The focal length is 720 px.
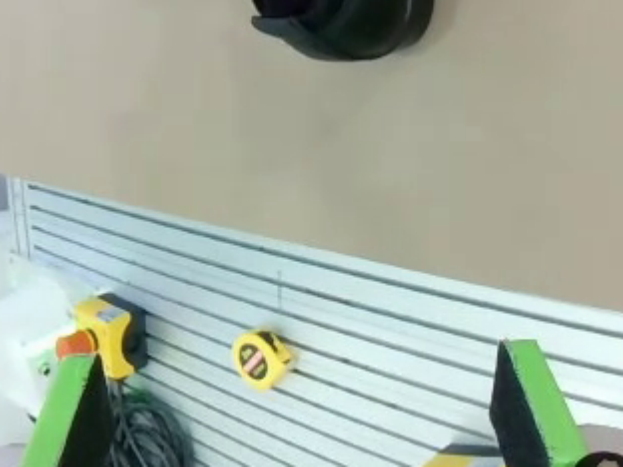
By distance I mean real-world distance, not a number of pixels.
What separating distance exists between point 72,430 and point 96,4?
1.678ft

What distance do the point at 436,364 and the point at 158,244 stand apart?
35.6 centimetres

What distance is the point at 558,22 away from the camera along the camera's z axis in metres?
0.340

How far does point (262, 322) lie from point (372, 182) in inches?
12.96

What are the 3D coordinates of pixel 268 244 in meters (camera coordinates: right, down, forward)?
(-0.041, 0.011, 0.698)

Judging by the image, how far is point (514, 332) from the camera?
1.830 feet

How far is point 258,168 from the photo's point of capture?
494 mm

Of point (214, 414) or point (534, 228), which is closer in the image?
point (534, 228)

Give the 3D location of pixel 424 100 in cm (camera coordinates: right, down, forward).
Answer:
(6.4, -7.4, 40.1)

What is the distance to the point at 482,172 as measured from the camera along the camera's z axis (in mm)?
392

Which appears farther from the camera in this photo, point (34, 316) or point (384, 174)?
point (34, 316)

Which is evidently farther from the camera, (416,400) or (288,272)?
(288,272)

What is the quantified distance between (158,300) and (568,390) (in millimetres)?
483

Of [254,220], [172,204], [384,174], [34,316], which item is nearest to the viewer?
[384,174]

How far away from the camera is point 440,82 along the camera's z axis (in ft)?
1.287

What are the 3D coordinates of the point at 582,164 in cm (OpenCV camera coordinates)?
(13.9, -3.3, 35.4)

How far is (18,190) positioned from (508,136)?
2.639 ft

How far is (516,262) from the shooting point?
39.3 centimetres

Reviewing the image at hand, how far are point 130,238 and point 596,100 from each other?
0.617 meters

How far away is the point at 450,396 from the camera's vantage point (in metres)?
0.611

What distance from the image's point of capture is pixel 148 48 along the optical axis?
53.2cm

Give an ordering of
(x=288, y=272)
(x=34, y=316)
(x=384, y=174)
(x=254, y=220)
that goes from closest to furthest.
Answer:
(x=384, y=174)
(x=254, y=220)
(x=288, y=272)
(x=34, y=316)

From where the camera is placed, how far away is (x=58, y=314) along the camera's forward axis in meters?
0.918
